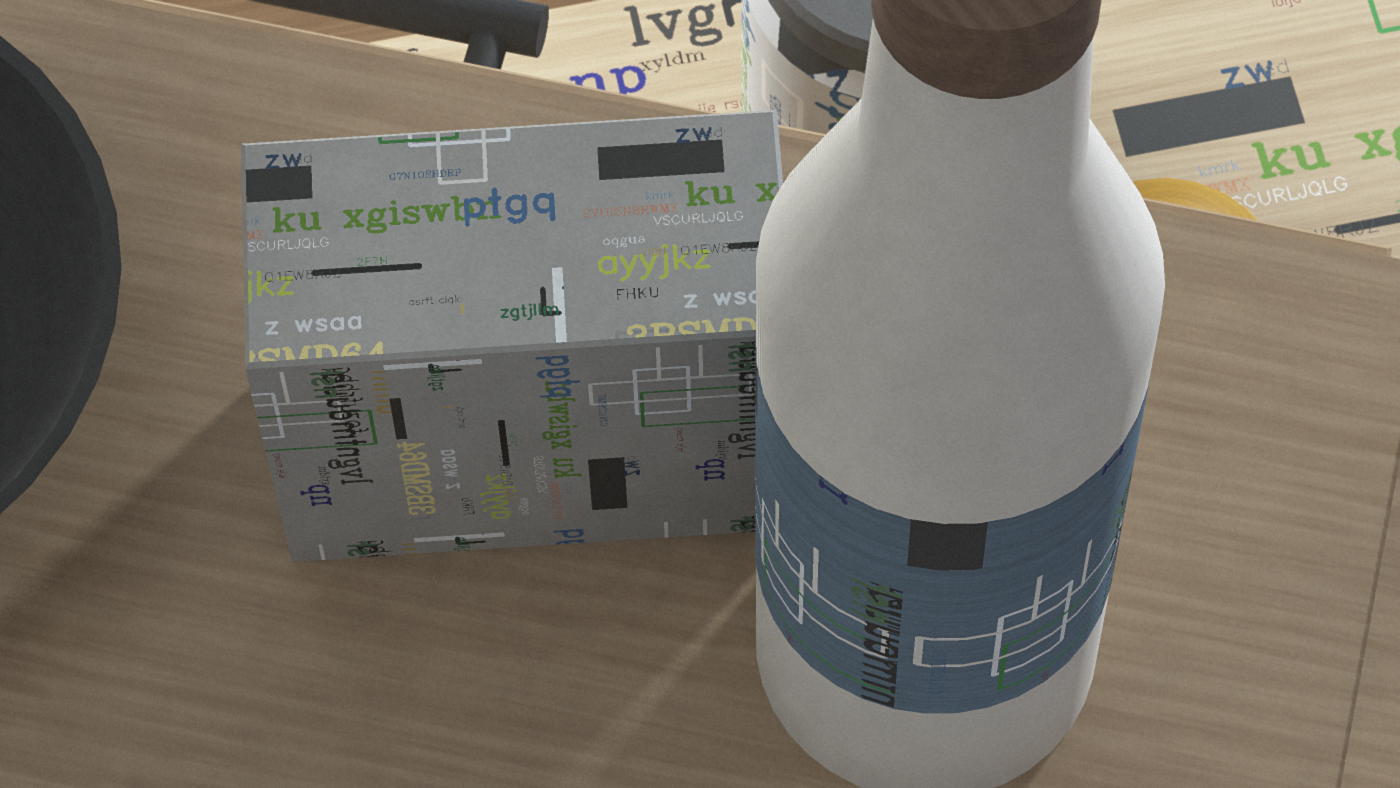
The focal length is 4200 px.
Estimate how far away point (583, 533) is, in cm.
74.4
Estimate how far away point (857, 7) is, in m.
1.07
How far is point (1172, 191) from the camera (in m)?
1.14
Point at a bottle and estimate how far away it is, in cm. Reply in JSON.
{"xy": [949, 399], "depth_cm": 59.5}
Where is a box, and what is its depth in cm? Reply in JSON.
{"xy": [508, 331], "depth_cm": 68.0}
